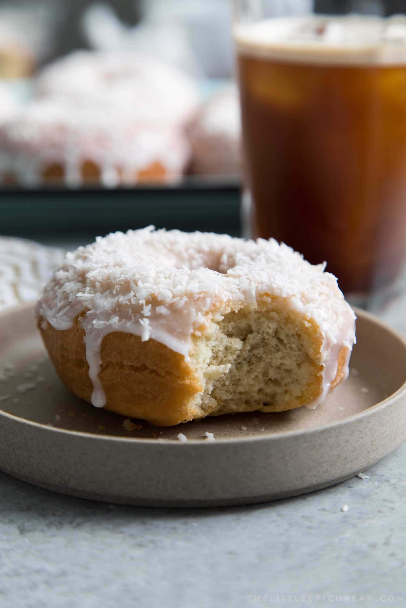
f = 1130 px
What distance separates the coconut doughnut at pixel 195,326 from the camera, in centimeters? A rough figure will do.
29 cm.
Along whichever side is longest, how long is the coconut doughnut at pixel 195,326, in centimeters? A rough figure will do.
8 cm.
